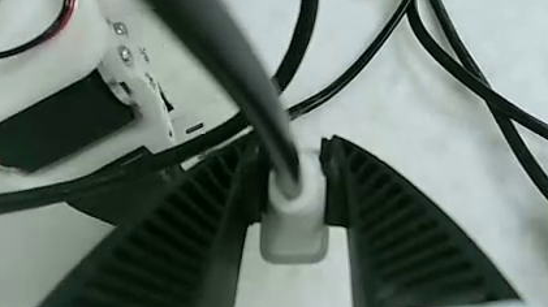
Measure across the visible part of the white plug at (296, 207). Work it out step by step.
Physical size ≈ 1.2 cm
Endpoints: (267, 207), (324, 207)
Size in pixels = 324 - 267 = 57 px
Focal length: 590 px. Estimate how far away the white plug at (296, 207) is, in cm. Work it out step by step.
Depth = focal length × physical size / size in pixels = 590 × 1.2 / 57 = 12.4 cm
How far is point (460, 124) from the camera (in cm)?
22.3
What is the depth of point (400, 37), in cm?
24.7
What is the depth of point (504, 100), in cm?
21.5
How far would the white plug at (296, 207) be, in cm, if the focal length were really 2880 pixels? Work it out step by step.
Depth = focal length × physical size / size in pixels = 2880 × 1.2 / 57 = 60.6 cm
